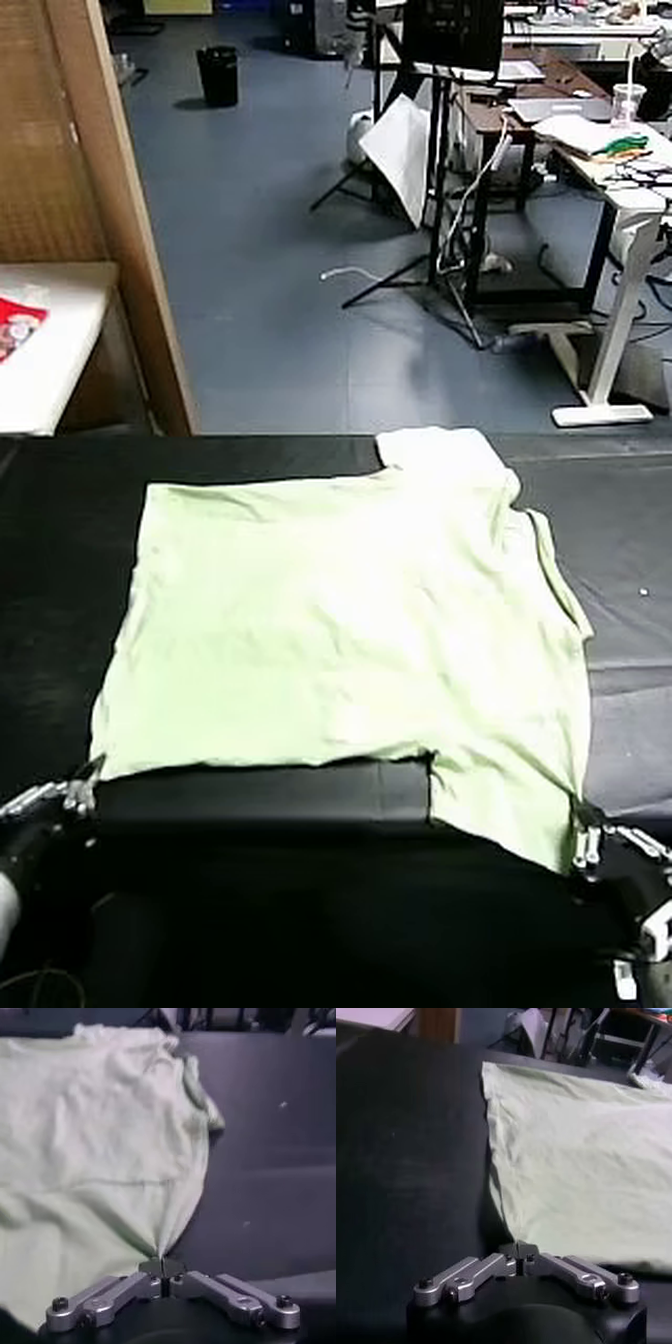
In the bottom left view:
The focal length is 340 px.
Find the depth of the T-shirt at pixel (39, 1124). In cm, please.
Its depth is about 38cm.
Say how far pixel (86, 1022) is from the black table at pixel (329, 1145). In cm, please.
Somewhere around 389cm.
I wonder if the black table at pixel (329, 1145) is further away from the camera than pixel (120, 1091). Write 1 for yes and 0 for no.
0
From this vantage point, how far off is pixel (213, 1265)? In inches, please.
About 9in.
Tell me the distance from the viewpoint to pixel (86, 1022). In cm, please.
It's roughly 372cm from the lens.
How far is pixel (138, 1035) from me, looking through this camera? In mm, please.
I'd say 633mm.
